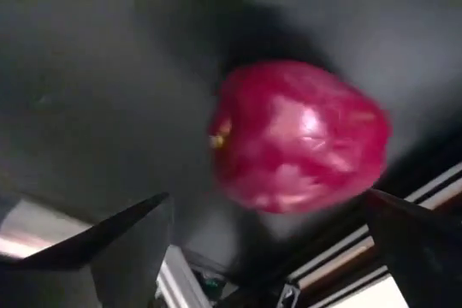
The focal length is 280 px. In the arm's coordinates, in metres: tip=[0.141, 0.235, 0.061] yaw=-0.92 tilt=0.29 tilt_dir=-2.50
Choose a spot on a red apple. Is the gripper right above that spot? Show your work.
Red apple: pixel (298, 138)
Going straight down, the gripper lands at: (273, 194)
Gap right in the image ≈ 0.009 m
Gap up in the image ≈ 0.022 m
Image right, in the arm's axes = (cos(yaw), sin(yaw)) = (cos(-0.92), sin(-0.92)) = (0.606, -0.796)
Image up, in the arm's axes = (-sin(yaw), cos(yaw)) = (0.796, 0.606)
Move = gap right · image right + gap up · image up = 0.009 · (0.606, -0.796) + 0.022 · (0.796, 0.606) = (0.023, 0.006) m
Goal = tip + move = (0.141, 0.235) + (0.023, 0.006) = (0.164, 0.241) m
Length of the move = √(0.023² + 0.006²) = 0.024 m
Lined up (within 0.02 m)? 0.024 ≥ 0.02, so no
